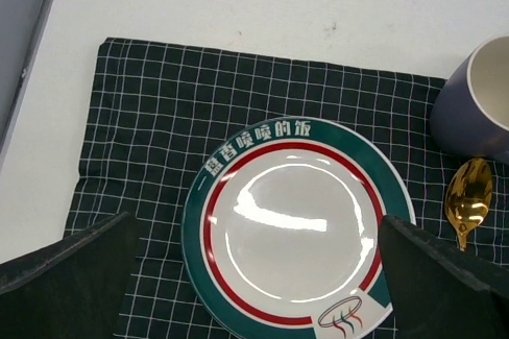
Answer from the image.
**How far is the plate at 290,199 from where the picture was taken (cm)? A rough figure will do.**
36 centimeters

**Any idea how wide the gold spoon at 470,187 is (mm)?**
38 millimeters

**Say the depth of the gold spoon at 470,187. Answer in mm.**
352 millimeters

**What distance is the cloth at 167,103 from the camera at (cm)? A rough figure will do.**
38 centimeters

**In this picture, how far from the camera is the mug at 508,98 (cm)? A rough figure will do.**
33 centimeters

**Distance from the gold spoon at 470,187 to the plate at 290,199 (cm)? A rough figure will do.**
16 centimeters

